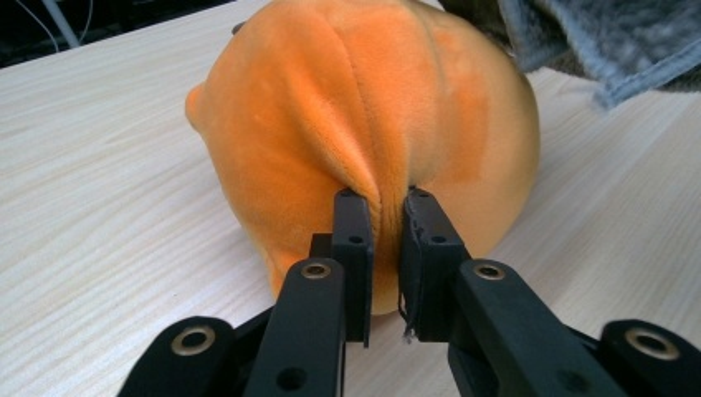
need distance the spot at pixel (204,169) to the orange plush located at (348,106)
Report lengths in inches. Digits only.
5.8
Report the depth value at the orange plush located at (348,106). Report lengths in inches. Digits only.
4.2
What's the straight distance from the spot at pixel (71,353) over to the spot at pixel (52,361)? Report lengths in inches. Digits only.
0.3
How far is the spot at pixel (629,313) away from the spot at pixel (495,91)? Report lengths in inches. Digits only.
4.6
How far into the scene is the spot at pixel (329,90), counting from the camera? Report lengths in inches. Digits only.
4.3
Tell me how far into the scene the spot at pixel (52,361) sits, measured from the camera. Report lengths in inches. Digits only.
5.8
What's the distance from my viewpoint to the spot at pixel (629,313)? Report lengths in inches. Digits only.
6.2
